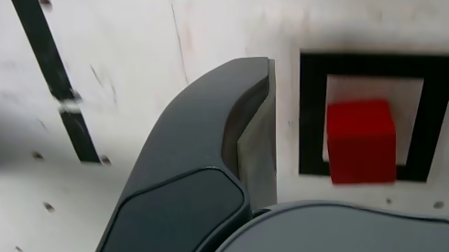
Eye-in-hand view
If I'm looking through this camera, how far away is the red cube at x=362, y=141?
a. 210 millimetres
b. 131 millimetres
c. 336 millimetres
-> a
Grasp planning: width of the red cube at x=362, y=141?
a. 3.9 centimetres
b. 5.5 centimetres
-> a
